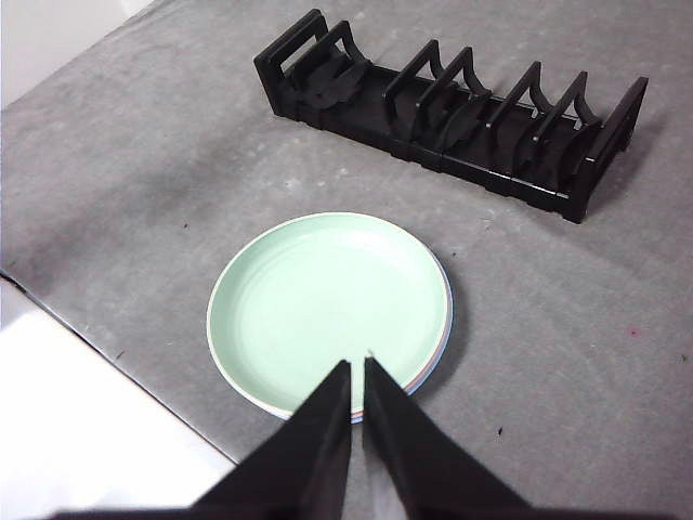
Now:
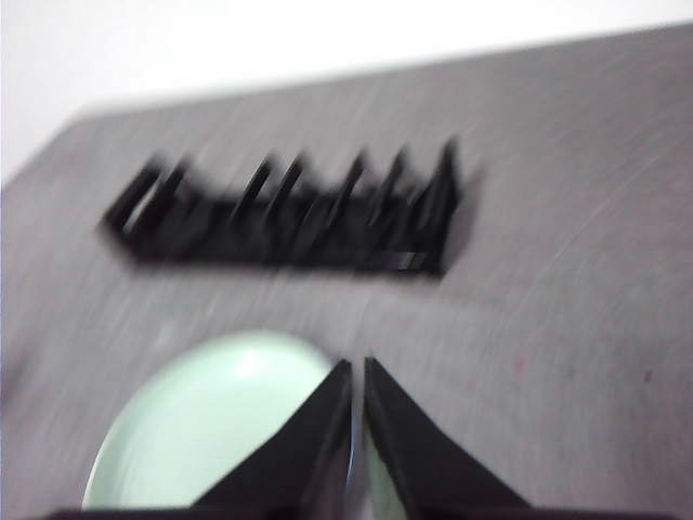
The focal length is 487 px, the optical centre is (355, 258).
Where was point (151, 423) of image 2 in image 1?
[269, 259]
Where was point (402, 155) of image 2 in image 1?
[589, 77]
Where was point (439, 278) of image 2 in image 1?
[577, 220]
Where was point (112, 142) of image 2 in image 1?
out of view
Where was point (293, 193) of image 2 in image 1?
[455, 82]
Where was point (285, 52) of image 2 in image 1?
out of view
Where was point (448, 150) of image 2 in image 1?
[645, 87]
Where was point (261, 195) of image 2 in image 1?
[422, 73]
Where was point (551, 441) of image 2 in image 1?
[639, 410]
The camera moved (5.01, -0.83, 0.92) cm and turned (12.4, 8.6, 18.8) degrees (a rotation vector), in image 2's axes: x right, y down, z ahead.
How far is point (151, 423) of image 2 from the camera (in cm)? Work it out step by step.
Same point in image 1: (269, 259)
Lens distortion: small
Without the rotation = (269, 259) rotated by (-12.4, -8.6, -18.8) degrees = (211, 409)
Shift in x = 211 - 151 = 60 px
Pixels from centre = 211 - 355 = -144 px
Depth = (focal length * move right - pixels from centre * move ahead) / shift = (487 * 5.01 - (-144) * 0.92) / 60 = (2439.87 - (-132.48)) / 60 = 2572.35 / 60 = 42.9 cm
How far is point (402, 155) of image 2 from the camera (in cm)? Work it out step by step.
Same point in image 1: (589, 77)
Lens distortion: small
Without the rotation = (589, 77) rotated by (-12.4, -8.6, -18.8) degrees = (448, 148)
Shift in x = 448 - 402 = 46 px
Pixels from centre = 448 - 355 = 93 px
Depth = (focal length * move right - pixels from centre * move ahead) / shift = (487 * 5.01 - 93 * 0.92) / 46 = (2439.87 - 85.56) / 46 = 2354.31 / 46 = 51.2 cm
